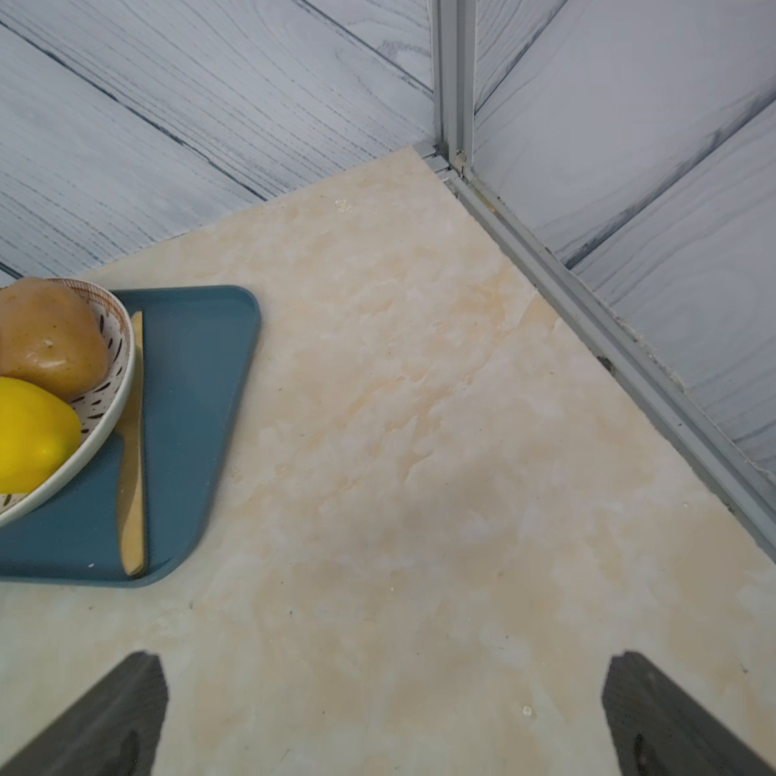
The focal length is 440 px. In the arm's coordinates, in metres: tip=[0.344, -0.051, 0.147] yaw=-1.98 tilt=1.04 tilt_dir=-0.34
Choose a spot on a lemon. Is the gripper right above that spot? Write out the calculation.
Lemon: pixel (1, 432)
Going straight down, the gripper lands at: (434, 682)
Offset right in the picture ≈ -0.229 m
Offset up in the picture ≈ 0.105 m
Picture right, in the arm's axes = (cos(yaw), sin(yaw)) = (cos(-1.98), sin(-1.98)) = (-0.398, -0.917)
Picture up, in the arm's axes = (-sin(yaw), cos(yaw)) = (0.917, -0.398)
Move = offset right × picture right + offset up × picture up = -0.229 × (-0.398, -0.917) + 0.105 × (0.917, -0.398) = (0.187, 0.168) m
Goal = tip + move = (0.344, -0.051) + (0.187, 0.168) = (0.531, 0.117) m
Distance to move = √(0.187² + 0.168²) = 0.251 m
Lined up (within 0.02 m)? 0.251 ≥ 0.02, so no
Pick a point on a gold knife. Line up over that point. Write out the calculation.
Gold knife: pixel (130, 483)
Going straight down, the gripper lands at: (434, 682)
Offset right in the picture ≈ -0.185 m
Offset up in the picture ≈ 0.097 m
Picture right, in the arm's axes = (cos(yaw), sin(yaw)) = (cos(-1.98), sin(-1.98)) = (-0.398, -0.917)
Picture up, in the arm's axes = (-sin(yaw), cos(yaw)) = (0.917, -0.398)
Move = offset right × picture right + offset up × picture up = -0.185 × (-0.398, -0.917) + 0.097 × (0.917, -0.398) = (0.163, 0.131) m
Goal = tip + move = (0.344, -0.051) + (0.163, 0.131) = (0.507, 0.080) m
Distance to move = √(0.163² + 0.131²) = 0.209 m
Lined up before the move (within 0.02 m)? 0.209 ≥ 0.02, so no
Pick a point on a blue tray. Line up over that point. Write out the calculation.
Blue tray: pixel (200, 324)
Going straight down, the gripper lands at: (434, 682)
Offset right in the picture ≈ -0.179 m
Offset up in the picture ≈ 0.226 m
Picture right, in the arm's axes = (cos(yaw), sin(yaw)) = (cos(-1.98), sin(-1.98)) = (-0.398, -0.917)
Picture up, in the arm's axes = (-sin(yaw), cos(yaw)) = (0.917, -0.398)
Move = offset right × picture right + offset up × picture up = -0.179 × (-0.398, -0.917) + 0.226 × (0.917, -0.398) = (0.278, 0.074) m
Goal = tip + move = (0.344, -0.051) + (0.278, 0.074) = (0.622, 0.023) m
Distance to move = √(0.278² + 0.074²) = 0.288 m
Lined up before the move (within 0.02 m)? 0.288 ≥ 0.02, so no
